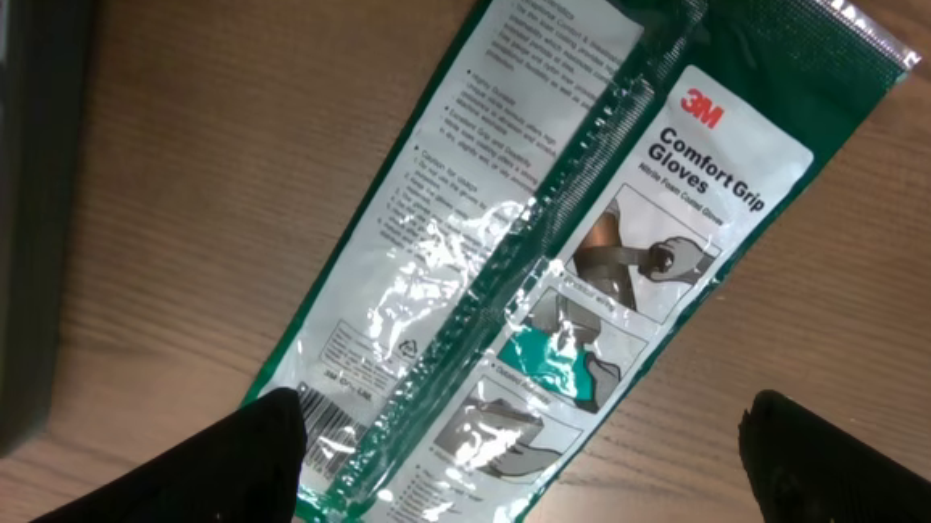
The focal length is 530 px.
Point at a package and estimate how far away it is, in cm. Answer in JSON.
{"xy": [664, 74], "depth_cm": 17.9}
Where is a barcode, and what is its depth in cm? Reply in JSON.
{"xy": [334, 432], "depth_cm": 22.4}
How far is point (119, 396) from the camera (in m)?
0.242
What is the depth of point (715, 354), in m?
0.223
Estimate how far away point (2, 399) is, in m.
0.206
